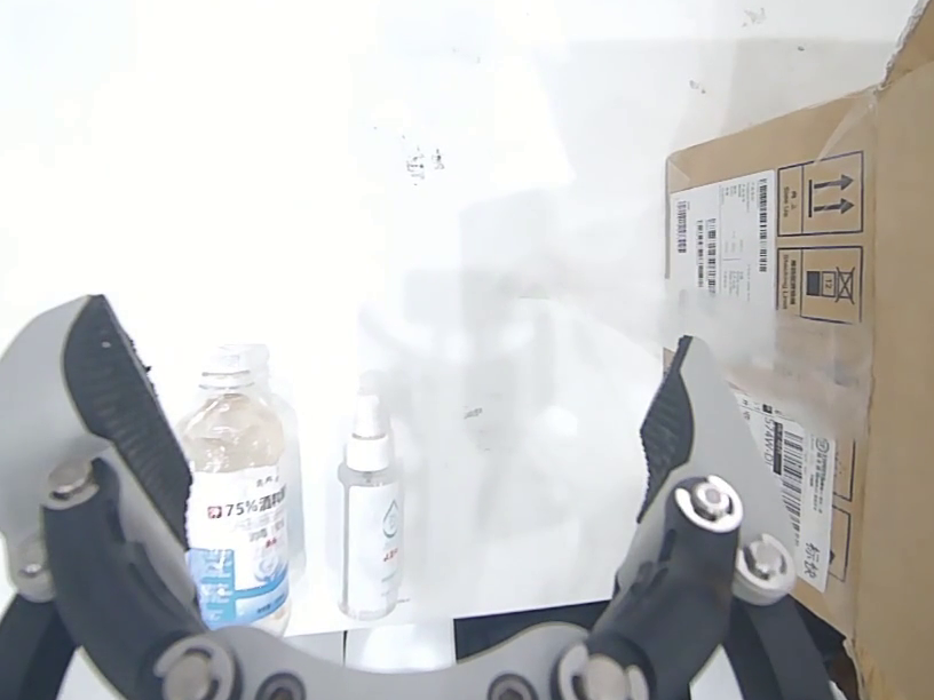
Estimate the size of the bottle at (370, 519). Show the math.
Actual size ≈ 14.1 cm
Edges: (369, 393), (371, 619)
Size in pixels = sqrt((371 - 369)^2 + (619 - 393)^2) = 226 px
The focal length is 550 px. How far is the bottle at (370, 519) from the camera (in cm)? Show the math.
Distance = focal length * actual size / size in pixels = 550 * 14.1 / 226 = 34.3 cm
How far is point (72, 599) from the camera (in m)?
0.071
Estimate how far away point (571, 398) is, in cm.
37.1
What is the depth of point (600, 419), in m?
0.375
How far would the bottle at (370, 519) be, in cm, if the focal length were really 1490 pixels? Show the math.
Distance = focal length * actual size / size in pixels = 1490 * 14.1 / 226 = 93.0 cm
